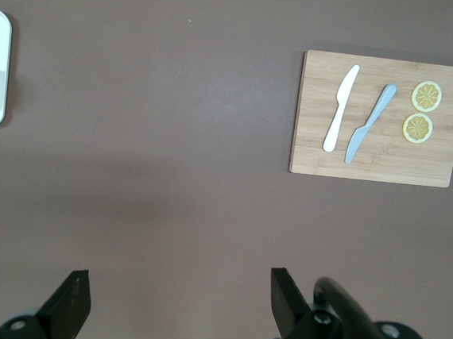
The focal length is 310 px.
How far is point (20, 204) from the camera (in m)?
0.62
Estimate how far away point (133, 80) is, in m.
0.59
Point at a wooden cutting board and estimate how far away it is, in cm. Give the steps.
Pixel: (385, 158)
Endpoints: (369, 180), (383, 59)
Span in pixels = sqrt((383 - 369)**2 + (180 - 59)**2) = 122 px
Physical span ~ 23.8 cm
Depth = focal length * physical span / span in pixels = 310 * 23.8 / 122 = 60.5 cm
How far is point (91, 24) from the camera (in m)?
0.58
